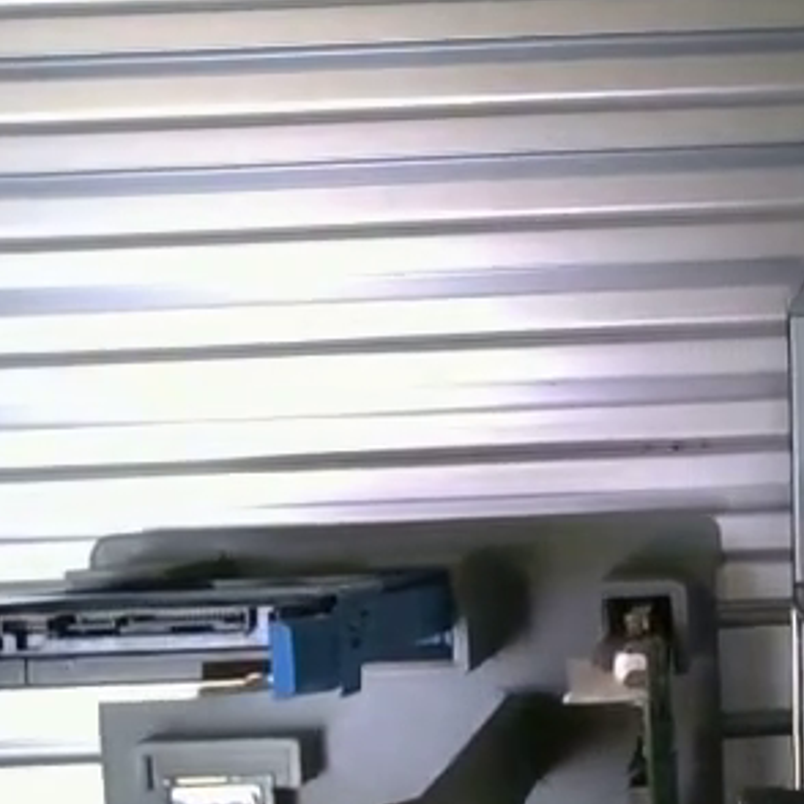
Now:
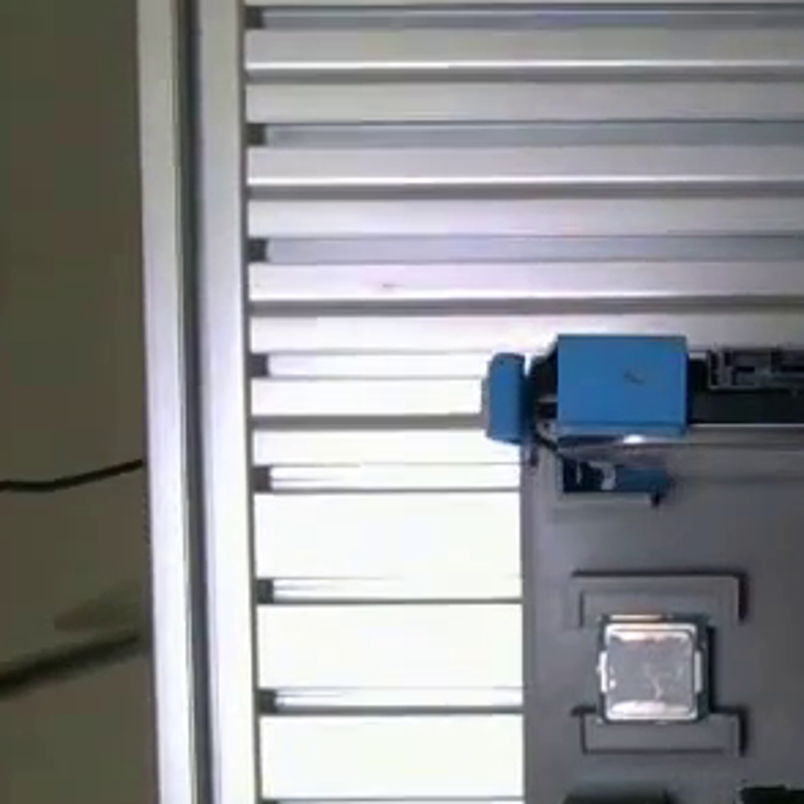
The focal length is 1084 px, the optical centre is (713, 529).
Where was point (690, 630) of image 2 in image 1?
[254, 792]
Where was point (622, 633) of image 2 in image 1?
[186, 797]
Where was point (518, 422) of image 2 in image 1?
out of view
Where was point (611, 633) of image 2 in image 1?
[176, 797]
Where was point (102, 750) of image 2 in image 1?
out of view
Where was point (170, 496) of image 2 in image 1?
out of view
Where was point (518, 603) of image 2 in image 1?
[99, 761]
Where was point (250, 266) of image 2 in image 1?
out of view
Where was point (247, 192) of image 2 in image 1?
out of view
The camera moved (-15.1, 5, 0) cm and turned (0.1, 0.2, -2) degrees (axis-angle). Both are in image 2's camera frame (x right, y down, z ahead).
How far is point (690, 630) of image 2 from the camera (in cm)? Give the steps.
Match in image 1: (254, 792)
Lens distortion: small
Corrected for the turn = (254, 792) rotated by (-0.1, -0.2, 2) degrees = (240, 778)
Shift in x = 240 − 690 = -450 px
Pixels from centre = 240 − 713 = -473 px
Depth = (focal length × move right − pixels from centre × move ahead) ÷ shift = (1084 × (-15.1) − (-473) × 0) ÷ (-450) = (-16368.4 − 0) ÷ (-450) = -16368.4 ÷ (-450) = 36.4 cm
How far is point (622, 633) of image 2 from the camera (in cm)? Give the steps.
Match in image 1: (186, 797)
Lens distortion: small
Corrected for the turn = (186, 797) rotated by (-0.1, -0.2, 2) degrees = (172, 781)
Shift in x = 172 − 622 = -450 px
Pixels from centre = 172 − 713 = -541 px
Depth = (focal length × move right − pixels from centre × move ahead) ÷ shift = (1084 × (-15.1) − (-541) × 0) ÷ (-450) = (-16368.4 − 0) ÷ (-450) = -16368.4 ÷ (-450) = 36.4 cm
